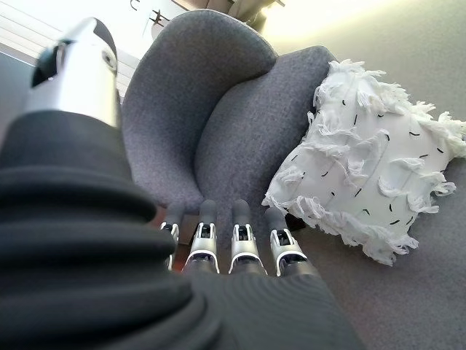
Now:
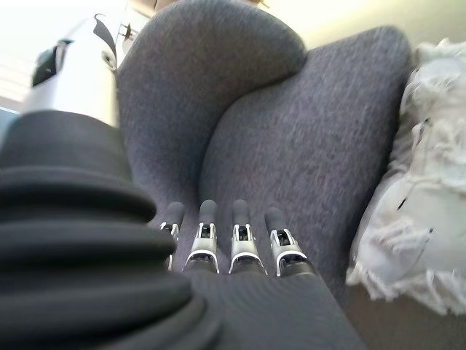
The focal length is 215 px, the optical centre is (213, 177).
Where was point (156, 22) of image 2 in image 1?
[174, 23]
